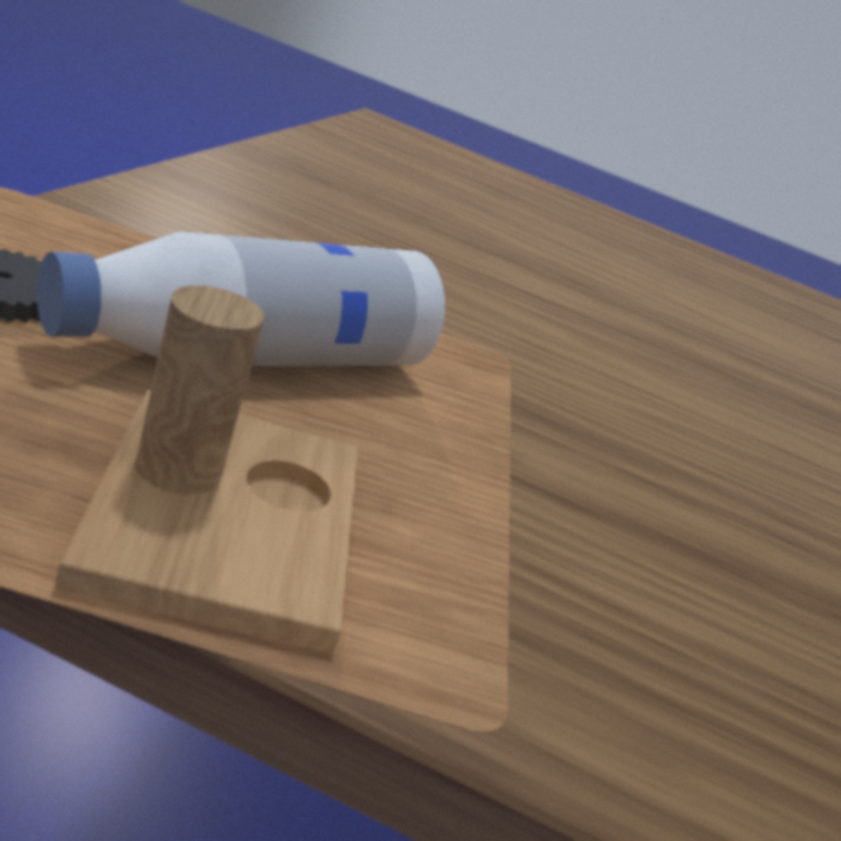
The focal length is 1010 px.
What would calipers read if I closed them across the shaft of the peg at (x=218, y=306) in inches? 1
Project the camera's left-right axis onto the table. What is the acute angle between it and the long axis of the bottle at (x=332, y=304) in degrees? 33
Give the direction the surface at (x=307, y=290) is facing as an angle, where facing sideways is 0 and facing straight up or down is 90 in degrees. 39
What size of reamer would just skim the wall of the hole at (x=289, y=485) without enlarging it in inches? 1
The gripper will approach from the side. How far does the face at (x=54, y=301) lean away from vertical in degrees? 0
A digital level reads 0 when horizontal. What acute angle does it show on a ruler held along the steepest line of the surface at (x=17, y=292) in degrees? 0
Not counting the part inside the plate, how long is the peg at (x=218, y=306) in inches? 2
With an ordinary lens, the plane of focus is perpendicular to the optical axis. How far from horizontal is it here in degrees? 63
